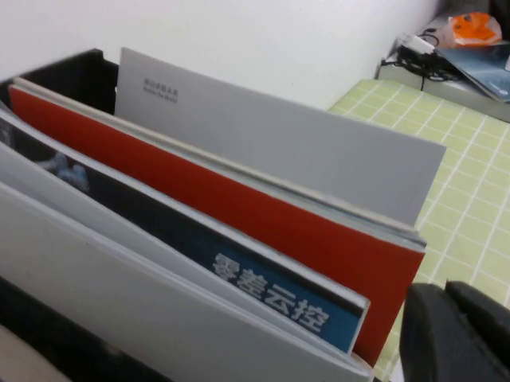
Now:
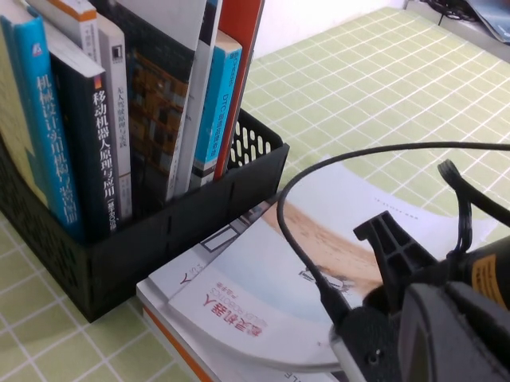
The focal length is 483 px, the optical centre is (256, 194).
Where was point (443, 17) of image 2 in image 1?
[424, 80]
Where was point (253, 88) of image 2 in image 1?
hidden
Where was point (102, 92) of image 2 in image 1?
out of view
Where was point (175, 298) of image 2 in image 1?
out of view
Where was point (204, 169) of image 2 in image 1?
out of view
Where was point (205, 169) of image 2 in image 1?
out of view
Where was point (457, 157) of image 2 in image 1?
out of view
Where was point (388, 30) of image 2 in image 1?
[376, 110]
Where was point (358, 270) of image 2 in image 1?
out of view
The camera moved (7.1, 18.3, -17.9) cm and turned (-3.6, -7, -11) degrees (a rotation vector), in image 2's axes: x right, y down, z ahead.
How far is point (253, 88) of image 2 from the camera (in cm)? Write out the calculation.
Match in image 1: hidden, so can't triangulate
Estimated depth ≈ 75.7 cm
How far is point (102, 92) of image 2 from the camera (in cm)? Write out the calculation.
Match in image 1: out of view, so can't triangulate
Estimated depth ≈ 31.1 cm
